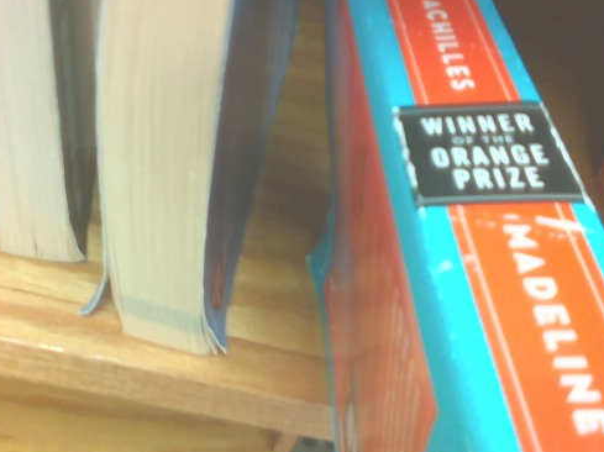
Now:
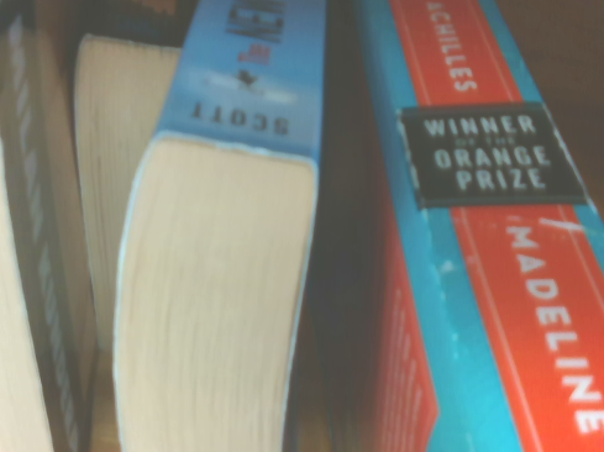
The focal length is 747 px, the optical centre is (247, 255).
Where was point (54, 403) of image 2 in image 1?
[67, 145]
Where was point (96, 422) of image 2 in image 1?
[96, 195]
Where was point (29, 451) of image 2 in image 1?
[45, 181]
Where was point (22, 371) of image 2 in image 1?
[47, 103]
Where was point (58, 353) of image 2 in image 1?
[72, 106]
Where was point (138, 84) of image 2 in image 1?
out of view
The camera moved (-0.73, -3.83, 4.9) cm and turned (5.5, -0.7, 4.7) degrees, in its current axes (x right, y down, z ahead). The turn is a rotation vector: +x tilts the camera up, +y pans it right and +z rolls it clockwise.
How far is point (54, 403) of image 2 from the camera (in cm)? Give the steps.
Match in image 1: (67, 145)
Lens distortion: small
Corrected for the turn = (67, 145) rotated by (-5.5, 0.7, -4.7) degrees = (73, 232)
Parallax in y = 232 − 403 = -171 px
Pixels from centre = 232 − 255 = -23 px
Depth = (focal length × move down − pixels from centre × move ahead) / parallax = (747 × (-3.83) − (-23) × 4.9) / (-171) = (-2861.01 − (-112.7)) / (-171) = -2748.31 / (-171) = 16.1 cm
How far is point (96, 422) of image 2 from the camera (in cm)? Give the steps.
Match in image 1: (96, 195)
Lens distortion: small
Corrected for the turn = (96, 195) rotated by (-5.5, 0.7, -4.7) degrees = (104, 279)
Parallax in y = 279 − 422 = -143 px
Pixels from centre = 279 − 255 = 24 px
Depth = (focal length × move down − pixels from centre × move ahead) / parallax = (747 × (-3.83) − 24 × 4.9) / (-143) = (-2861.01 − 117.6) / (-143) = -2978.61 / (-143) = 20.8 cm
